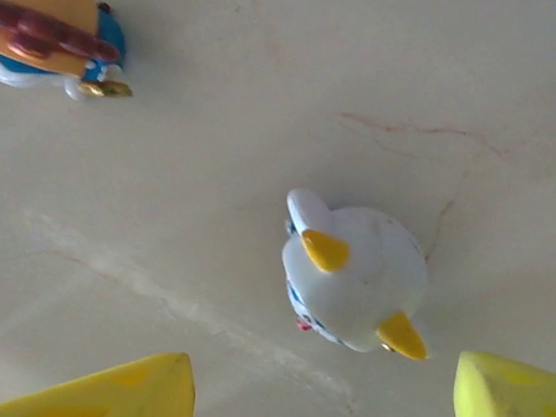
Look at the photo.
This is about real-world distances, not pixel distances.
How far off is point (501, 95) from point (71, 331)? 13.5 centimeters
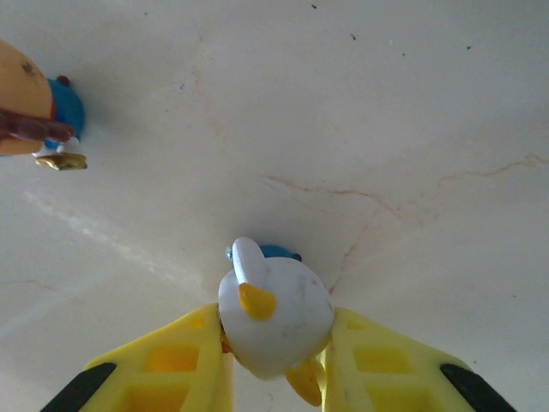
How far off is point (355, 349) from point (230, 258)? 5.1 centimeters
